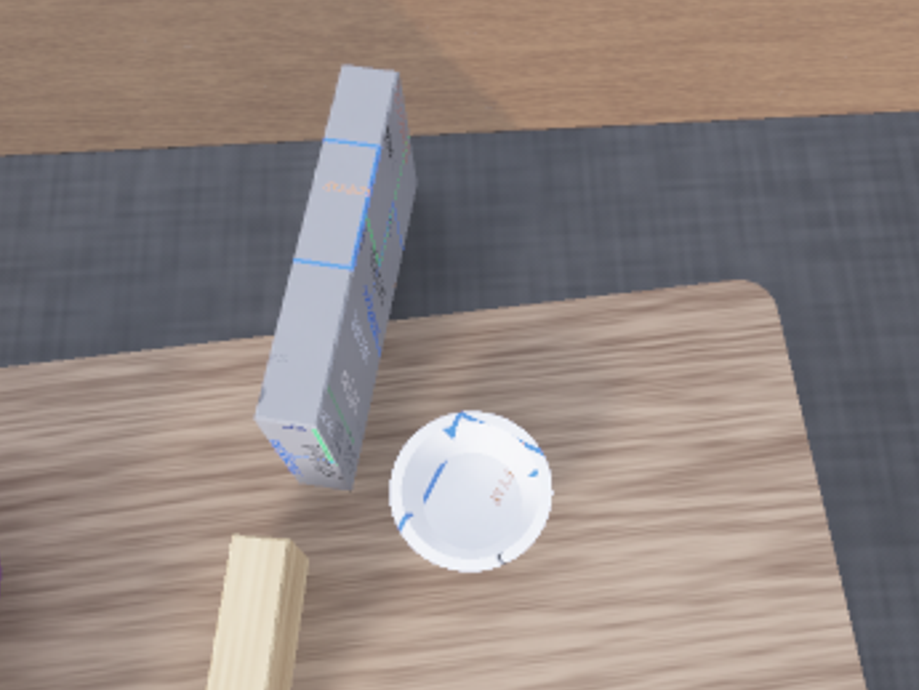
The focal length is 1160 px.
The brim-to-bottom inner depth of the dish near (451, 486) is 15 mm.
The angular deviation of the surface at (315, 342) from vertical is 90 degrees.
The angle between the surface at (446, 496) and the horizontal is 0 degrees.
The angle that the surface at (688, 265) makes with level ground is 0 degrees.
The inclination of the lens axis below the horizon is 69 degrees.
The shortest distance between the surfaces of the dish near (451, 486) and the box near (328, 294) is 15 mm.
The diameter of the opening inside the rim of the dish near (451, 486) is 44 mm.
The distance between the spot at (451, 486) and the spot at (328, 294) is 86 mm.
